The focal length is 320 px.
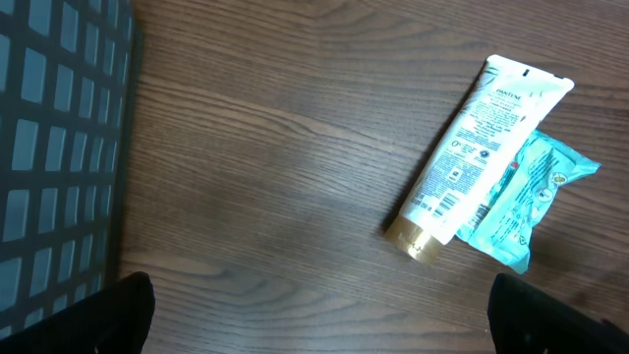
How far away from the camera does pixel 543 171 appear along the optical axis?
0.282 meters

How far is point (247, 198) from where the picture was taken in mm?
310

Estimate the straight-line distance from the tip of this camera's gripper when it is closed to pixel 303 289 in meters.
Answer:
0.229

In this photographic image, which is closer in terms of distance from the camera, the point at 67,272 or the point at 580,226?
the point at 67,272

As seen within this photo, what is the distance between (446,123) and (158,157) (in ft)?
0.933

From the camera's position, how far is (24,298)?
0.574ft

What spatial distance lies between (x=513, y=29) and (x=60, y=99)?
1.284 feet

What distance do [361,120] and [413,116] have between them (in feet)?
0.171

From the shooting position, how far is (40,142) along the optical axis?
0.176 m

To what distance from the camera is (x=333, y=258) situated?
312 mm

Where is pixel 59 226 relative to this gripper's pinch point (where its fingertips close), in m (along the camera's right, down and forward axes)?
(-0.162, -0.003, 0.105)

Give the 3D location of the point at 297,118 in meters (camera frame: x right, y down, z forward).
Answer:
(-0.018, -0.058, 0.312)

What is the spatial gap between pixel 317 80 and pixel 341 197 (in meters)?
0.117

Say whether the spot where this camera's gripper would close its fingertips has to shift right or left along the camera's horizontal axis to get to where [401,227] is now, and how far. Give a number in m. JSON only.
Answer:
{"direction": "right", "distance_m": 0.077}

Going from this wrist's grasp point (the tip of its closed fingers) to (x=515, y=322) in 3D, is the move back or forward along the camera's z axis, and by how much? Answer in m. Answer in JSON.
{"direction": "back", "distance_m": 0.019}

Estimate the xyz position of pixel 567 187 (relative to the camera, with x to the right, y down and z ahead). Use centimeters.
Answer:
(25.6, 0.9, 32.1)

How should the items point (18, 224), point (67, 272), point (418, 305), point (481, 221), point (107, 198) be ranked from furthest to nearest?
1. point (418, 305)
2. point (481, 221)
3. point (107, 198)
4. point (67, 272)
5. point (18, 224)

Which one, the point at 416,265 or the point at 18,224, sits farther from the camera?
the point at 416,265

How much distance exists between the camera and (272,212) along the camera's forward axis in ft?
1.019

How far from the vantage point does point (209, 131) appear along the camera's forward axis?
308 millimetres

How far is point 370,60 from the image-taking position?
1.033 ft

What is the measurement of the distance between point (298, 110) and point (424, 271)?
0.202 m

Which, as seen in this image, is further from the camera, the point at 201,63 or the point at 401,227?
the point at 201,63

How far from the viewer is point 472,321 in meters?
0.317

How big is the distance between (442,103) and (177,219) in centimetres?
28.4

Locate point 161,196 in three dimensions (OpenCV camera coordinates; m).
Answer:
(-0.149, 0.017, 0.307)

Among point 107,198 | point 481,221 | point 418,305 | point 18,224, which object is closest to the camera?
point 18,224
